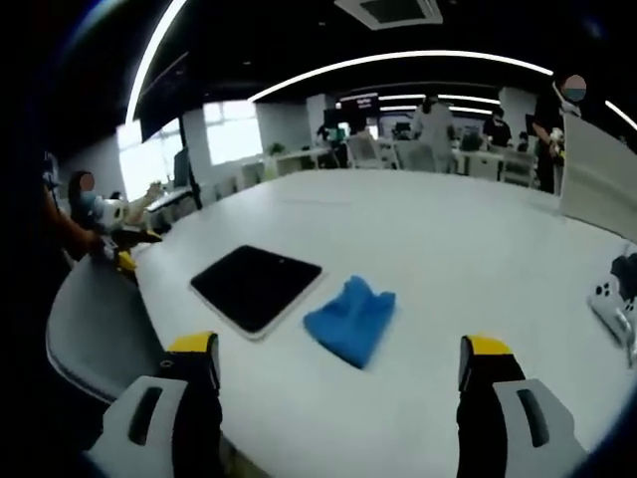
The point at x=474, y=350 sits 7.3 cm from the camera.
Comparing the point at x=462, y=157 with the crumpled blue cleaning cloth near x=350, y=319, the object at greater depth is the point at x=462, y=157.
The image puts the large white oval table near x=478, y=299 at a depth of 22.7 cm.
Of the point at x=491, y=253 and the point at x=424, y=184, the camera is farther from the point at x=424, y=184.
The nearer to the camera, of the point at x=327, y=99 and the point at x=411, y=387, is the point at x=411, y=387.
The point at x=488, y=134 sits 250.6 cm from the camera.
